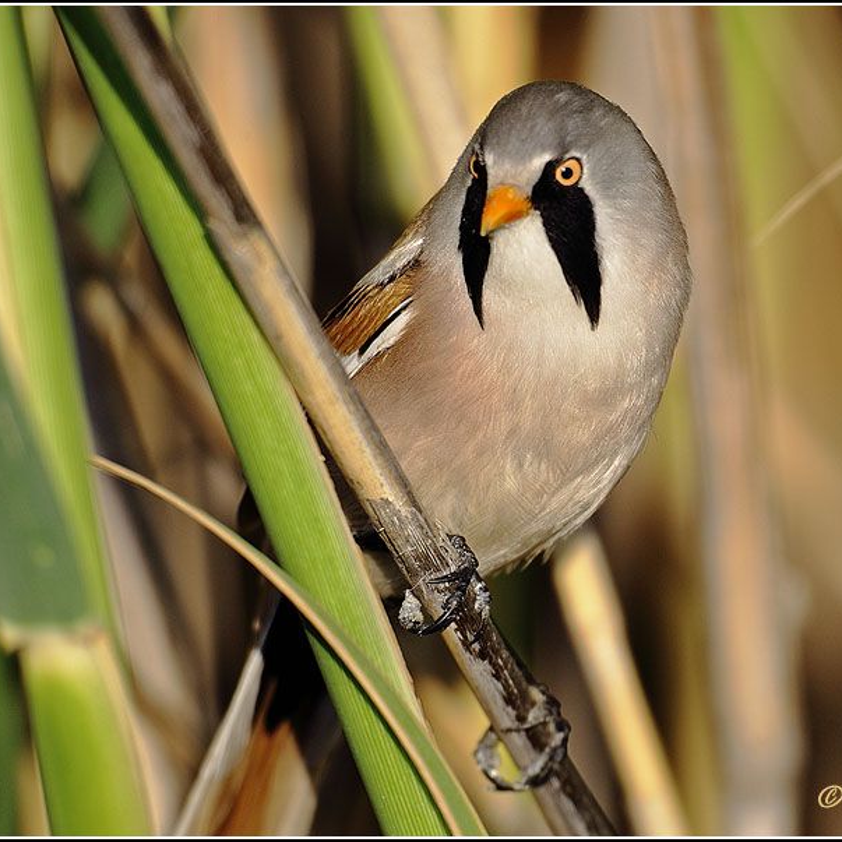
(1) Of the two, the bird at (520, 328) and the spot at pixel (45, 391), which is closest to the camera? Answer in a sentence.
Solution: Of the spot at pixel (45, 391) and the bird at (520, 328), the one nearer the lens is the spot at pixel (45, 391).
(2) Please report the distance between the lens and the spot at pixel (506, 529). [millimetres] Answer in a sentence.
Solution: The depth of the spot at pixel (506, 529) is 240 mm.
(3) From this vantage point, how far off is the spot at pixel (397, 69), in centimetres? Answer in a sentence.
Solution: The spot at pixel (397, 69) is at a depth of 23 cm.
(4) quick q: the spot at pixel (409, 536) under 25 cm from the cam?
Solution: Yes.
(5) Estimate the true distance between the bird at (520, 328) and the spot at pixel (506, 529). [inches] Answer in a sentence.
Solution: Going straight from the bird at (520, 328) to the spot at pixel (506, 529) covers 1 in.
